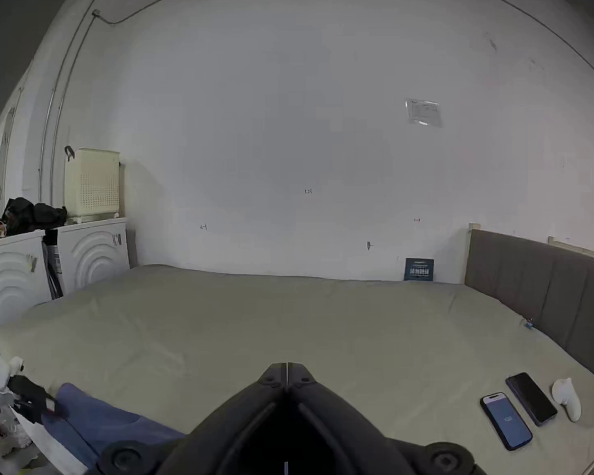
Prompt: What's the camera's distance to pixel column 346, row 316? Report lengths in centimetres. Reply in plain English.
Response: Pixel column 346, row 316 sits 73.7 cm from the camera.

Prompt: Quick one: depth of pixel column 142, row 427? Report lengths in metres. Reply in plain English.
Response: Pixel column 142, row 427 lies at roughly 0.236 m from the camera.

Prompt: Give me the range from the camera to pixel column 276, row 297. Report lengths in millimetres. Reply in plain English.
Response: The depth of pixel column 276, row 297 is 911 mm.

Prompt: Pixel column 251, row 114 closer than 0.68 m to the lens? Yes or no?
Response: No

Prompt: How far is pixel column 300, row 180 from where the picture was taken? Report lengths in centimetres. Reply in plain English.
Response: Pixel column 300, row 180 has a depth from the camera of 124.3 cm.

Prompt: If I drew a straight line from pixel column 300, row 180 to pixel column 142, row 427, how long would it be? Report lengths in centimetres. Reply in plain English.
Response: The Euclidean distance from pixel column 300, row 180 to pixel column 142, row 427 measures 121.4 cm.

